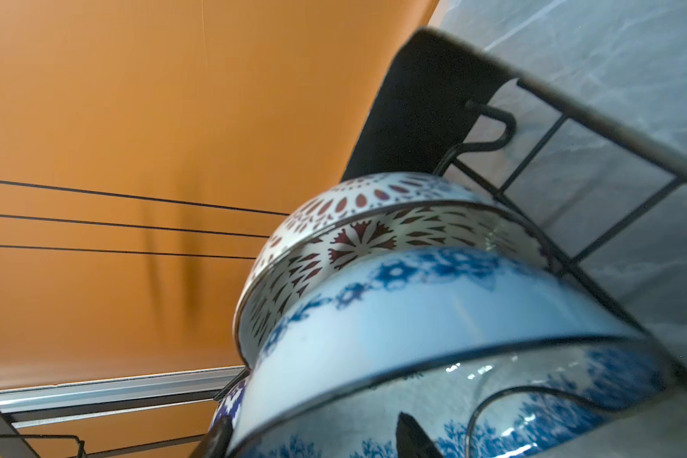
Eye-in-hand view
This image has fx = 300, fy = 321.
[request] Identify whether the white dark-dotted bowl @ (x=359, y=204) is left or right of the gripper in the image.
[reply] right
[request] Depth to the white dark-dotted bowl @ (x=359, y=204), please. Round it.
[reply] 0.08 m
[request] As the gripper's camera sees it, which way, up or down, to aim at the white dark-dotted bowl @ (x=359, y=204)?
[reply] up
